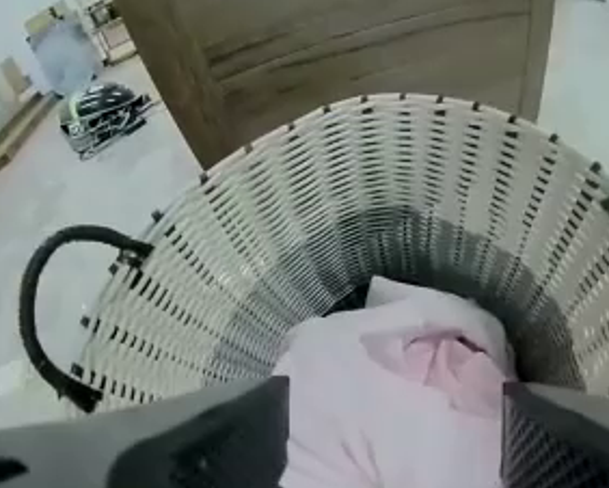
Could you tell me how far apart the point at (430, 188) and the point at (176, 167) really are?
112.9 cm.
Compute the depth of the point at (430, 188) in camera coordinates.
32.8 cm.
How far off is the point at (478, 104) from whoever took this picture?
23.6 cm.
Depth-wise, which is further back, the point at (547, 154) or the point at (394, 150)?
The point at (394, 150).
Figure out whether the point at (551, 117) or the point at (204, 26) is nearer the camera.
The point at (204, 26).
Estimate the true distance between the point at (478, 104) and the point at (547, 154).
7.6 cm.
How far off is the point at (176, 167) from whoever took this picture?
123.9 cm.
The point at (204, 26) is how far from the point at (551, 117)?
104.7 cm.
